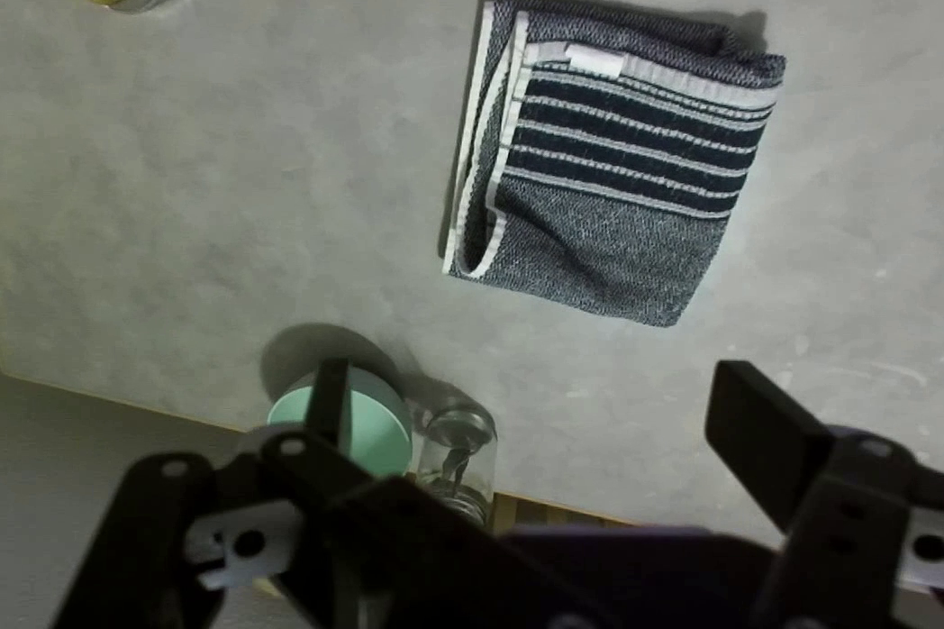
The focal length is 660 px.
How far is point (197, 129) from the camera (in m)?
0.596
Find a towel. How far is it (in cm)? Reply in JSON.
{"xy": [627, 161], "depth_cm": 50.2}
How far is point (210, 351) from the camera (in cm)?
74.5
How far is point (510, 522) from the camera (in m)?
0.775
